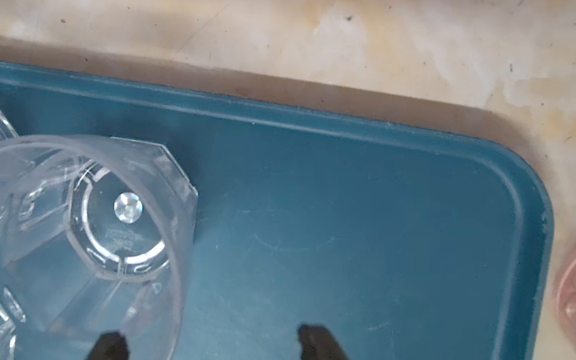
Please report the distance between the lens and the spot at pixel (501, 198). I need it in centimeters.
23.0 centimeters
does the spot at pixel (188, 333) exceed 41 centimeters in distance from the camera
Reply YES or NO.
NO
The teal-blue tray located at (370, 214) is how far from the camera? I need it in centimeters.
22.9 centimeters
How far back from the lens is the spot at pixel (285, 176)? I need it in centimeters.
22.3 centimeters
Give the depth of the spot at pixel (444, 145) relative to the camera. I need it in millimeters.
223 millimeters
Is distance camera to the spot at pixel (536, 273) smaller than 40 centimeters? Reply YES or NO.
YES
